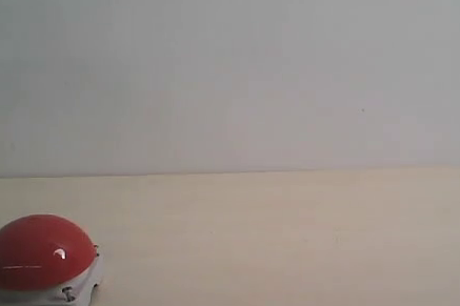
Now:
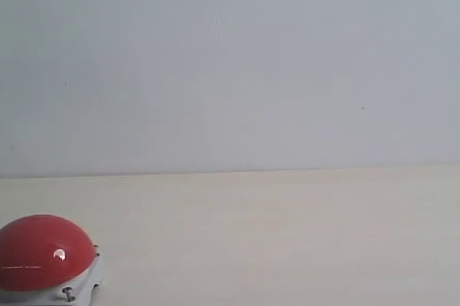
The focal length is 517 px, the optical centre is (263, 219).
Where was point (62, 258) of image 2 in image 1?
[62, 257]
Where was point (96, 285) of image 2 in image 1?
[96, 285]
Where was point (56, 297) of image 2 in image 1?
[56, 296]
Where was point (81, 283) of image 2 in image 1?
[81, 283]
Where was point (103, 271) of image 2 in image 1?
[103, 271]
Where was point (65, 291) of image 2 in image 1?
[65, 291]
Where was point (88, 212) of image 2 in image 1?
[89, 212]
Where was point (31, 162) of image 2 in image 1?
[31, 162]
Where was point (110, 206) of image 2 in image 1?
[110, 206]
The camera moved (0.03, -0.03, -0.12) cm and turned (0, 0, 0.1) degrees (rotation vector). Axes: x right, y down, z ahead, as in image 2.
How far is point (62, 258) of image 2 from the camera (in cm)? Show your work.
Match in image 1: (62, 257)
Lens distortion: small
Corrected for the turn = (62, 257) rotated by (0, 0, -0.1) degrees = (62, 257)
Parallax in y = 257 − 258 = -1 px, too small to triangulate
Estimated depth ≈ 39.7 cm
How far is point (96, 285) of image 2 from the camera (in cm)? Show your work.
Match in image 1: (96, 285)
Lens distortion: small
Corrected for the turn = (96, 285) rotated by (0, 0, -0.1) degrees = (96, 285)
Parallax in x = 96 − 96 = 0 px, too small to triangulate
Estimated depth ≈ 45.4 cm
